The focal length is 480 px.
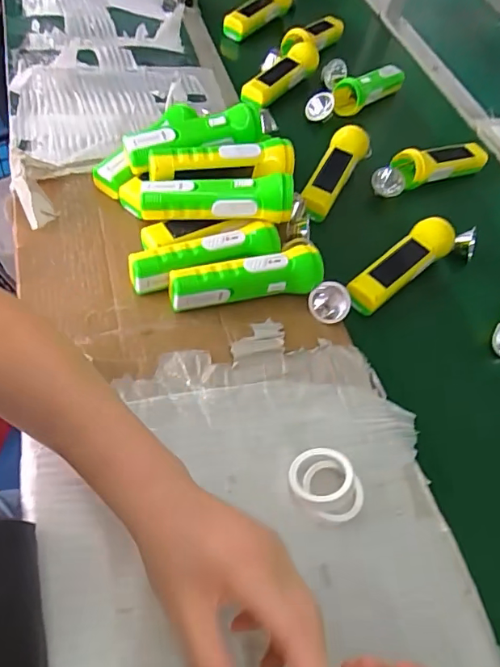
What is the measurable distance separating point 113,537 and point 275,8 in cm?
79.3

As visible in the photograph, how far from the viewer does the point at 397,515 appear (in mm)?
410

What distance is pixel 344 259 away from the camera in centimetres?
72.5

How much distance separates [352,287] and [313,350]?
0.283 ft

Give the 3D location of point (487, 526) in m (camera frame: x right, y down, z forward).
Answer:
(0.267, 0.222, 0.551)

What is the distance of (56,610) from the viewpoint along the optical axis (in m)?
0.317

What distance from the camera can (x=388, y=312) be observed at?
1.840 feet

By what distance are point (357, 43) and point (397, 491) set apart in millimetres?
892

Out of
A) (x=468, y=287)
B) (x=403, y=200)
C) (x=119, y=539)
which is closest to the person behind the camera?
(x=119, y=539)

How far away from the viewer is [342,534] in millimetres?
393

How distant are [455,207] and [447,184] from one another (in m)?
0.043

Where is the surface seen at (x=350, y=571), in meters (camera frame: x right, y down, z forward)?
(0.080, 0.193, 0.379)

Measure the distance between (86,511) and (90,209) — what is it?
1.149 ft

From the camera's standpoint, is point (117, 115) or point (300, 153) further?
point (300, 153)

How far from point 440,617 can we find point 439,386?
0.867ft

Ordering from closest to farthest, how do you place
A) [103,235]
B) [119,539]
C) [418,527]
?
[119,539], [418,527], [103,235]

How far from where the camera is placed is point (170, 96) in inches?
25.45

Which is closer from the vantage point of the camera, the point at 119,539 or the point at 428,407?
the point at 119,539

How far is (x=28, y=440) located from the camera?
379 millimetres

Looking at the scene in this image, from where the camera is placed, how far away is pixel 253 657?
32.4 centimetres

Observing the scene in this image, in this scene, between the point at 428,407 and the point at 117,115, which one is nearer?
the point at 428,407

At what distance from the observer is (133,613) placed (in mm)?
327

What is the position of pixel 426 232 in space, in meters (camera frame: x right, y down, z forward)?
(0.197, -0.112, 0.570)
